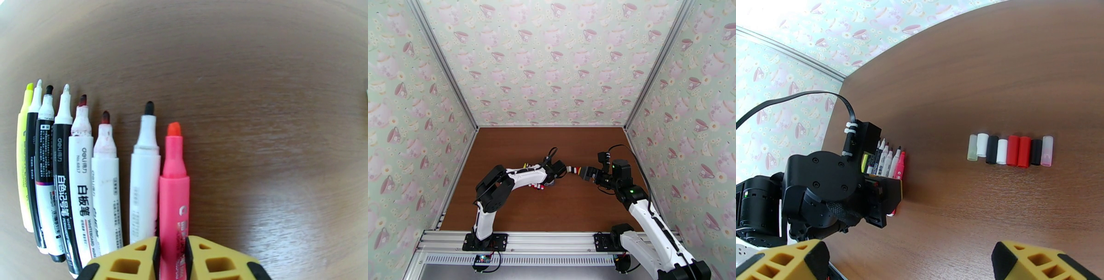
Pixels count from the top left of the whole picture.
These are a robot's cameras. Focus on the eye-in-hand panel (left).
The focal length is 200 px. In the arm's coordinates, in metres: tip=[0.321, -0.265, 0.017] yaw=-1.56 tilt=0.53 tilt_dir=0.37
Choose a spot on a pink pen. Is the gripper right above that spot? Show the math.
Pink pen: pixel (174, 193)
Where the gripper would land: (179, 241)
Gap right in the image ~ -0.002 m
Gap up in the image ~ 0.027 m
Image right, in the arm's axes = (cos(yaw), sin(yaw)) = (cos(-1.56), sin(-1.56)) = (0.011, -1.000)
Image up, in the arm's axes = (-sin(yaw), cos(yaw)) = (1.000, 0.011)
Move = gap right * image right + gap up * image up = -0.002 * (0.011, -1.000) + 0.027 * (1.000, 0.011) = (0.027, 0.002) m
Target = tip + move = (0.321, -0.265) + (0.027, 0.002) = (0.348, -0.263) m
Length of the move = sqrt(0.027**2 + 0.002**2) = 0.027 m
Lined up (within 0.02 m)? 0.027 >= 0.02, so no
